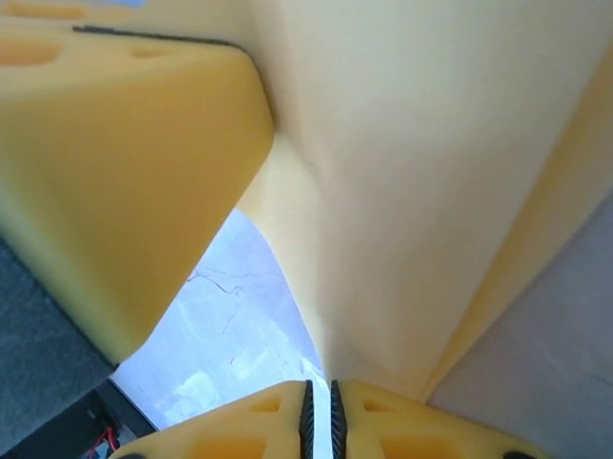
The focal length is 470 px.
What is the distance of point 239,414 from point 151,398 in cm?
19.5

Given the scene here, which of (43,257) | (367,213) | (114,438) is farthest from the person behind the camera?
(114,438)

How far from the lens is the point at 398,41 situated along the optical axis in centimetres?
5.2

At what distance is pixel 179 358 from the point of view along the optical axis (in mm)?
174

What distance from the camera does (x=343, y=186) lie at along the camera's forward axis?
0.225 feet

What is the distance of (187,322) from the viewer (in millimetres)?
148

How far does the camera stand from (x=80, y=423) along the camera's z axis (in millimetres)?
329

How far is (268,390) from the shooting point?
0.277 ft

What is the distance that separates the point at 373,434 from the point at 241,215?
4.8cm

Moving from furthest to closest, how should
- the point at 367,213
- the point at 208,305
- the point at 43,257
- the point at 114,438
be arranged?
the point at 114,438, the point at 208,305, the point at 367,213, the point at 43,257

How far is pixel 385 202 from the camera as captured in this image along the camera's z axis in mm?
64

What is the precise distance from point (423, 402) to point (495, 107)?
5.2cm

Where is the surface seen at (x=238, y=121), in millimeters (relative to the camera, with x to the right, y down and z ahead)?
(-9, -15, 63)

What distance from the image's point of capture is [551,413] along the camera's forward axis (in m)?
0.060

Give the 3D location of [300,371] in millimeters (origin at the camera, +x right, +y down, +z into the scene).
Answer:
(-1, 33, 107)

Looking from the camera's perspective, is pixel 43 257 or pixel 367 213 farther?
pixel 367 213

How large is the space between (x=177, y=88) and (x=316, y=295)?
47 mm

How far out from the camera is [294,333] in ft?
0.331

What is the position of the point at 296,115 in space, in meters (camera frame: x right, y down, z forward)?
(-0.001, -0.017, 0.068)

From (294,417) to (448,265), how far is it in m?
0.035

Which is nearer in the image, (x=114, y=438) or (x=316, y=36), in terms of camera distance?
(x=316, y=36)

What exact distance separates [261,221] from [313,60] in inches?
1.42
